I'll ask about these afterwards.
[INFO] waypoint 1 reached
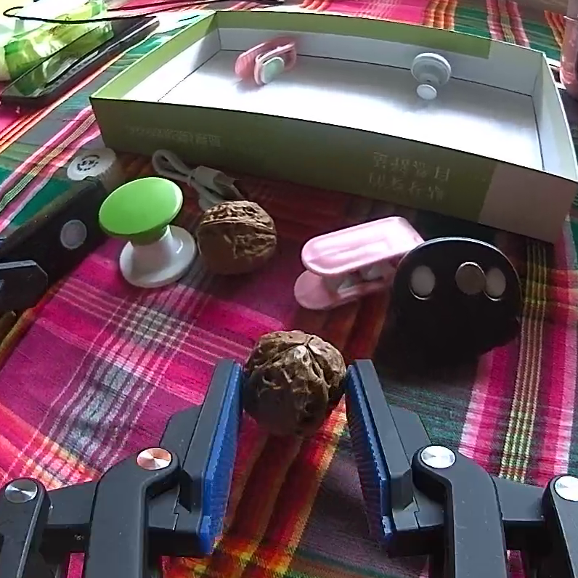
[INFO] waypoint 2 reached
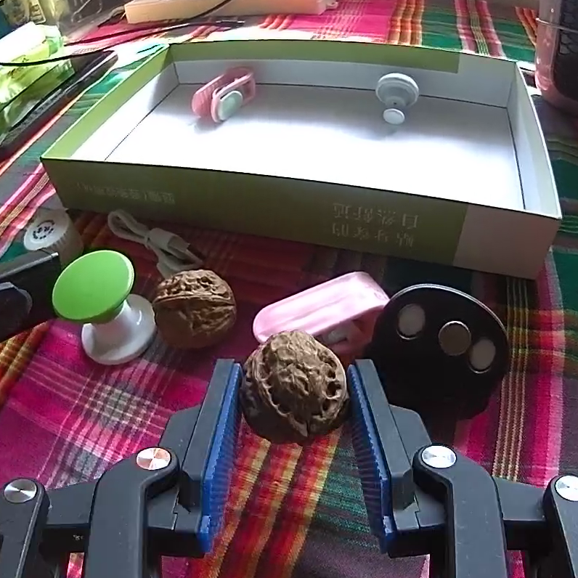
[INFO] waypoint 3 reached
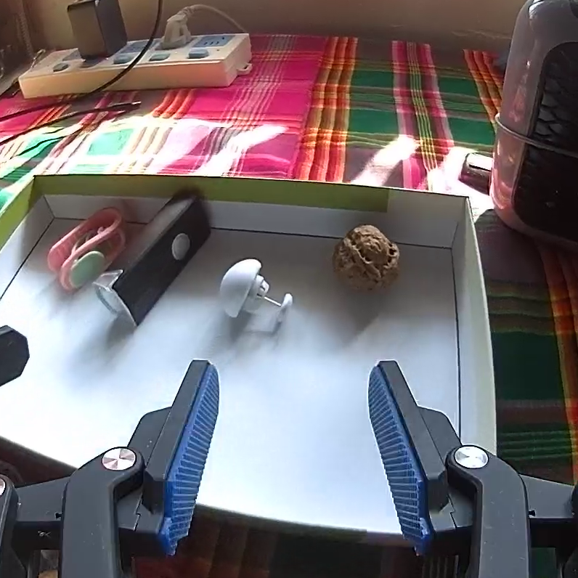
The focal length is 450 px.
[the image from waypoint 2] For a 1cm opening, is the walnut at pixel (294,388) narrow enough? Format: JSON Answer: {"estimate": false}
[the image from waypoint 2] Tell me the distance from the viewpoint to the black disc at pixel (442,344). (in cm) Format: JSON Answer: {"estimate_cm": 13.3}
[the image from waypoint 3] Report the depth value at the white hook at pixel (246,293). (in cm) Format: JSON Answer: {"estimate_cm": 18.4}
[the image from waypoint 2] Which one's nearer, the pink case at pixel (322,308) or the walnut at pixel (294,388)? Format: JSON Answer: {"estimate": "walnut"}
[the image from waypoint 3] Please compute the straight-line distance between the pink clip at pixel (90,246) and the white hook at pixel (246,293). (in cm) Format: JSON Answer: {"estimate_cm": 9.2}
